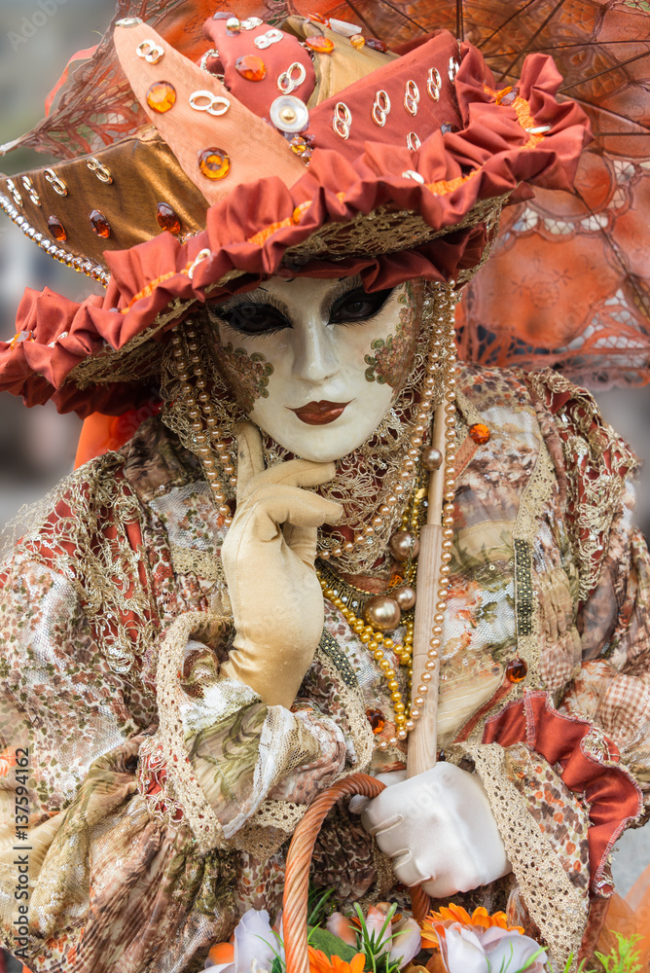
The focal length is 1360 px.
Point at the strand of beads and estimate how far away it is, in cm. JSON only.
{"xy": [448, 510], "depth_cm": 116.0}
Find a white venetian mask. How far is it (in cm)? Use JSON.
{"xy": [318, 359], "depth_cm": 101.4}
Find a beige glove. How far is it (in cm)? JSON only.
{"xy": [275, 570], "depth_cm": 101.7}
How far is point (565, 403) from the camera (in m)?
1.244
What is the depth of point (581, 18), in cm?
110.6
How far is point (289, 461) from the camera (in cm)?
106.2
